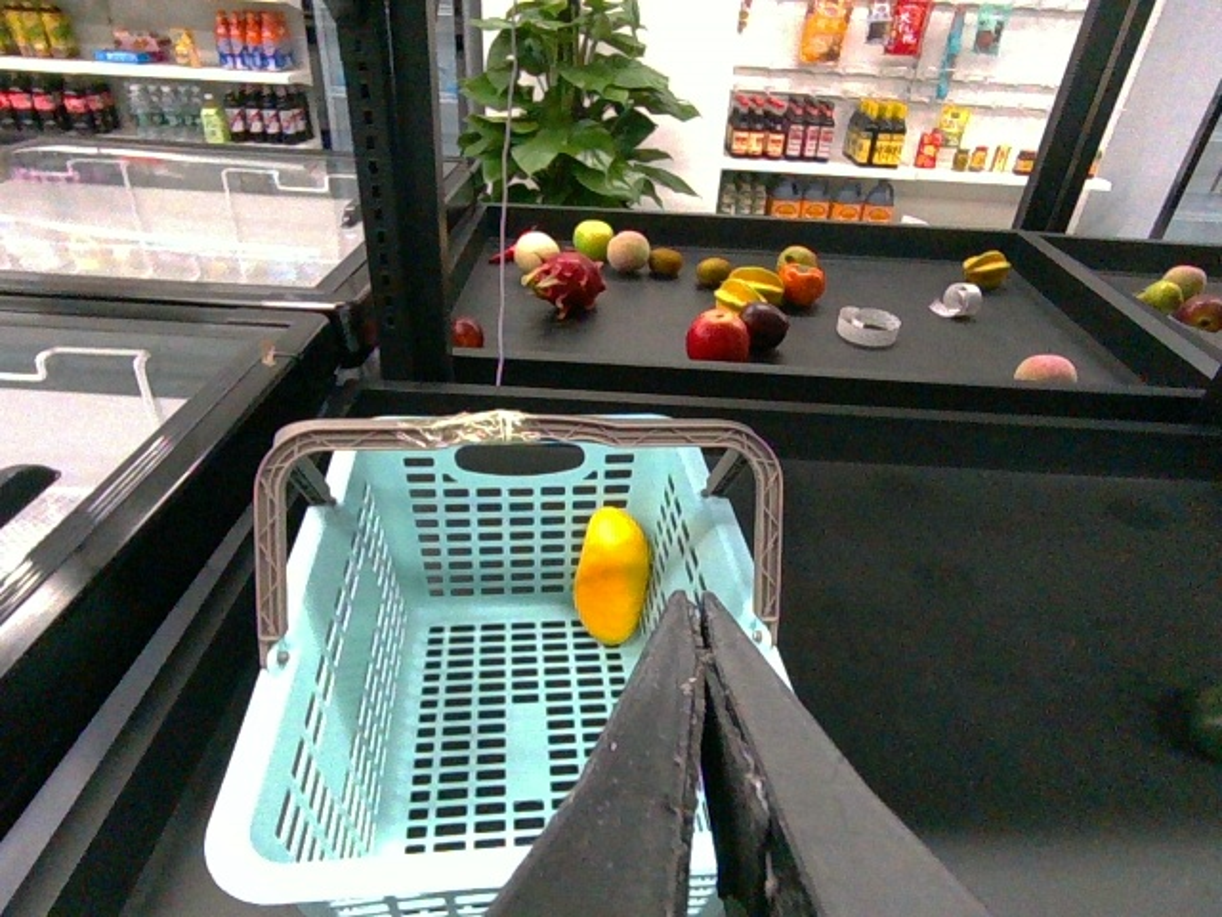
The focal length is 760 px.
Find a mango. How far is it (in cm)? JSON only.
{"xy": [613, 572], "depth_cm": 66.3}
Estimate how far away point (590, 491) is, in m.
0.693
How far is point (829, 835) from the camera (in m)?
0.061
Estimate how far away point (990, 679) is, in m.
0.697
